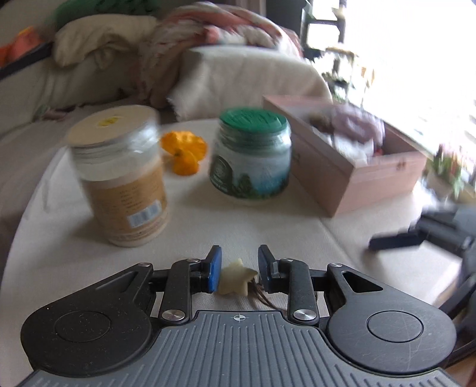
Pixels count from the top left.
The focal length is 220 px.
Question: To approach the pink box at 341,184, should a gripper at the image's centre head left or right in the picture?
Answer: Right.

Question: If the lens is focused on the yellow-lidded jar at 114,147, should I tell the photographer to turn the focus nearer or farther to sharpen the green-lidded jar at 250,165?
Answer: Farther.

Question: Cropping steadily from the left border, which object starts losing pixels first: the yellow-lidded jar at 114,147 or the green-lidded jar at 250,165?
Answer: The yellow-lidded jar.

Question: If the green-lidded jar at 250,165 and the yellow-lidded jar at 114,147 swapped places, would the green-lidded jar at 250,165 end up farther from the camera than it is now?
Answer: No.

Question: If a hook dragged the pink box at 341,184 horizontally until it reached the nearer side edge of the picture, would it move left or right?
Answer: Right.

